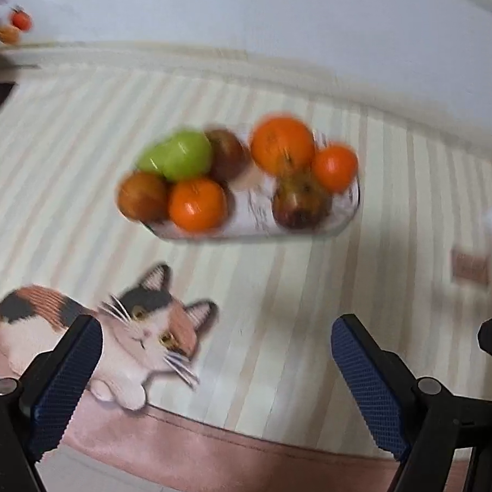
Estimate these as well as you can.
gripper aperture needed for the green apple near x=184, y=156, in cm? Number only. 6.3
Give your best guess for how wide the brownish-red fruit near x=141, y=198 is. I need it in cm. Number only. 5.2
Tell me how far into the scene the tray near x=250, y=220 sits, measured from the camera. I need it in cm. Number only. 38.2
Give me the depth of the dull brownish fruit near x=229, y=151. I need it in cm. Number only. 36.5
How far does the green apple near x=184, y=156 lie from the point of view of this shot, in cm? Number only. 32.0
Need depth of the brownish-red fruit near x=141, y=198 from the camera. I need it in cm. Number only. 32.4
